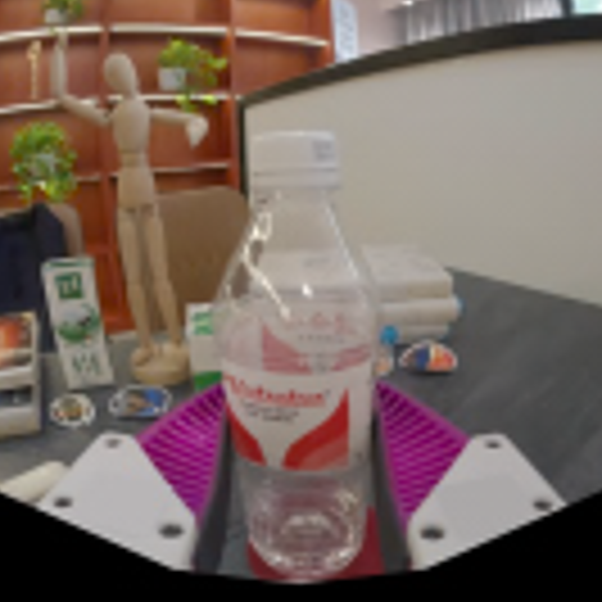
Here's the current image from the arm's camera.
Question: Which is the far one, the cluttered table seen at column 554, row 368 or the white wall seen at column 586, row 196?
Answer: white wall

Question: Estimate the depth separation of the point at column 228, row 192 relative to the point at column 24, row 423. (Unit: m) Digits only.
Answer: 0.800

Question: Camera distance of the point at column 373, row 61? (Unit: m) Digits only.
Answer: 0.700

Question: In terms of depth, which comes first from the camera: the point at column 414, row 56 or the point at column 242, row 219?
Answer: point at column 414, row 56

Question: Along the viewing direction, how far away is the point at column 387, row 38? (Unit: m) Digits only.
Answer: 2.551

